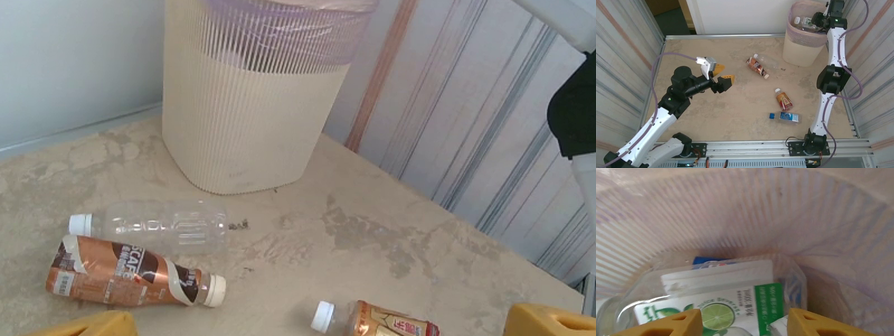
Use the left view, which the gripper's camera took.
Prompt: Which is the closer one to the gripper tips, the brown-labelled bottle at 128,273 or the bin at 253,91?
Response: The brown-labelled bottle — that one's closer.

